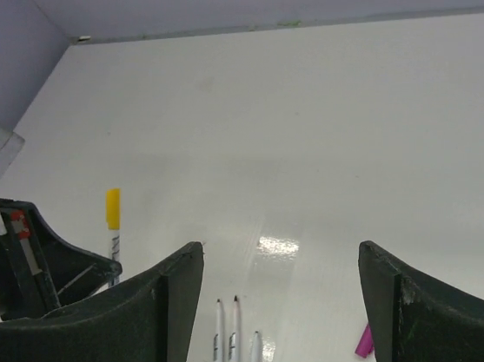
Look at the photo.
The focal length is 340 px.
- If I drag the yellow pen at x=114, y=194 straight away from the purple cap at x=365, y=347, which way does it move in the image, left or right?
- left
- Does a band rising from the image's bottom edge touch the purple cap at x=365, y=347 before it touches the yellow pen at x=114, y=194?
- yes
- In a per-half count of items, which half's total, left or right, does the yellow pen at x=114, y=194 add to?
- left
